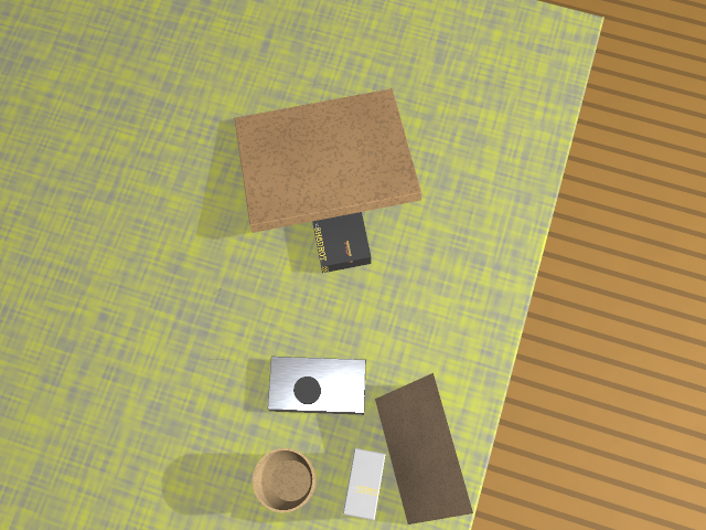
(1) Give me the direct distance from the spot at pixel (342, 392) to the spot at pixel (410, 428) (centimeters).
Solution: 6 cm
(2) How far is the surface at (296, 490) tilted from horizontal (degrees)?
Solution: 0°
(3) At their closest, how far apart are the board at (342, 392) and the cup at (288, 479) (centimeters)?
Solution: 3 cm
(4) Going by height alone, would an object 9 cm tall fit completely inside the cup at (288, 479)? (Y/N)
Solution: N
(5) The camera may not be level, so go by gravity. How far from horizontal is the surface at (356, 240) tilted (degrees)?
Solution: 0°
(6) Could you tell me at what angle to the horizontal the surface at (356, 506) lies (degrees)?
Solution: 0°
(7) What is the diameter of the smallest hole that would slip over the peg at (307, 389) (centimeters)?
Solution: 2 cm
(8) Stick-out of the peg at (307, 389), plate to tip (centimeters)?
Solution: 1 cm
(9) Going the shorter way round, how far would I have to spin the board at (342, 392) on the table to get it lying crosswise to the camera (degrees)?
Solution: 2°
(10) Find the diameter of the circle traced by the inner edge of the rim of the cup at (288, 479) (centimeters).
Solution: 4 cm
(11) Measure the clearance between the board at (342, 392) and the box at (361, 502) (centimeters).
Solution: 3 cm
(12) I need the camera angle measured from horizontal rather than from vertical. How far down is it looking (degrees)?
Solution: 74°
